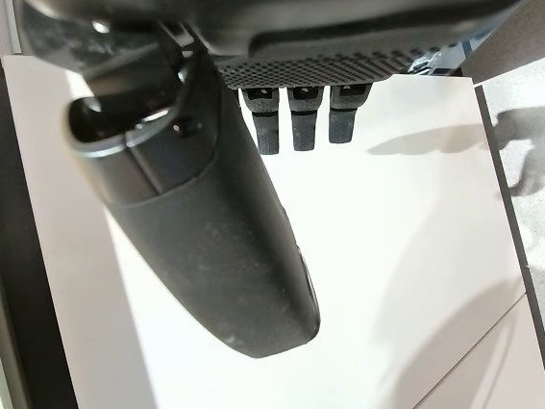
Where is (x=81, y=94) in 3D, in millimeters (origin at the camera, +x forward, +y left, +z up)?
(213, 137, 78)

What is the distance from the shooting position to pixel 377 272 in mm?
351

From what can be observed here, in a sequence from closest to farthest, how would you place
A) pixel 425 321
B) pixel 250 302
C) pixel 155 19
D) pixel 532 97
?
pixel 155 19
pixel 250 302
pixel 425 321
pixel 532 97

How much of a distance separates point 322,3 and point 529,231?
770mm

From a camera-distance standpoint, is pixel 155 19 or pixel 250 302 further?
pixel 250 302

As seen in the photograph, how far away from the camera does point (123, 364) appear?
0.194 meters

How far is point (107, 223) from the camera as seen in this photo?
20.6 cm

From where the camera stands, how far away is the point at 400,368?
0.342 metres

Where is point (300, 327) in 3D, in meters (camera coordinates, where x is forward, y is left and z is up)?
(0.087, -0.008, -0.037)

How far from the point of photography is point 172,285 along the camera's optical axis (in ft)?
0.223

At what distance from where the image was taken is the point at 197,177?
52 mm

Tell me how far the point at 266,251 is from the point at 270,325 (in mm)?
26

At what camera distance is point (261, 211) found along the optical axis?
0.064 meters

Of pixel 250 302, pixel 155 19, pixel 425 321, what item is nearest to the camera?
pixel 155 19

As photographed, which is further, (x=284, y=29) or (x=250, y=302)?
(x=250, y=302)

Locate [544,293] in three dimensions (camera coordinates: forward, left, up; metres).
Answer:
(0.585, -0.569, -0.187)

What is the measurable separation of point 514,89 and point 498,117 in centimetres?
5.9

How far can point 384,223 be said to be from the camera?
375 millimetres

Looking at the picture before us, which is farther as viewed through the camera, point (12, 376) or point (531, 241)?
point (531, 241)

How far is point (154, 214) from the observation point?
54 mm

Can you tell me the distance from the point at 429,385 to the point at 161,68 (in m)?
0.458

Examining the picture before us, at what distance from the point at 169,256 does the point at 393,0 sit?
0.201 feet

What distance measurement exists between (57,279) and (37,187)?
0.192 ft
